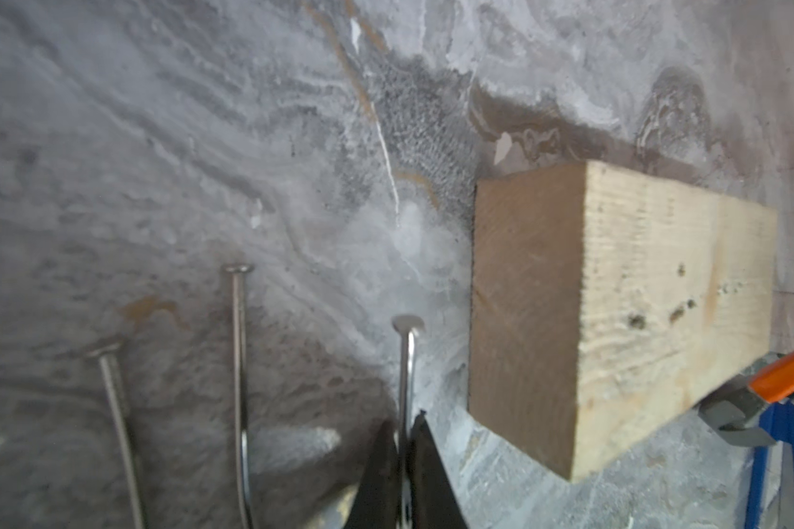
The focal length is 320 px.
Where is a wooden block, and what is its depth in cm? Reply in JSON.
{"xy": [623, 264], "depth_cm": 8.7}
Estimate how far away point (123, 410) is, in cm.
6.3
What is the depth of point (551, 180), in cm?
8.4
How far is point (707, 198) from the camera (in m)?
0.118
